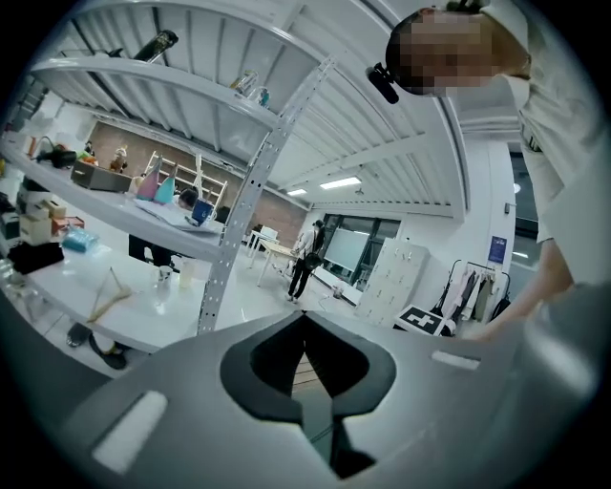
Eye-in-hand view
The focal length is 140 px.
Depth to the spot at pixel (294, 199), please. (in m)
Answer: 5.238 m
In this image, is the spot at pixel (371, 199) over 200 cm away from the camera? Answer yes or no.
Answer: Yes
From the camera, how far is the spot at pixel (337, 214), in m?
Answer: 4.941 m
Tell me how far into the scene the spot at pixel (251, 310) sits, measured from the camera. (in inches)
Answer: 69.5 in
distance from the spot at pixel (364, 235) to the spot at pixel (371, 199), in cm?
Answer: 113.2 cm
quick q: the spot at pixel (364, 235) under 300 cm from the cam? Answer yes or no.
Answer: No
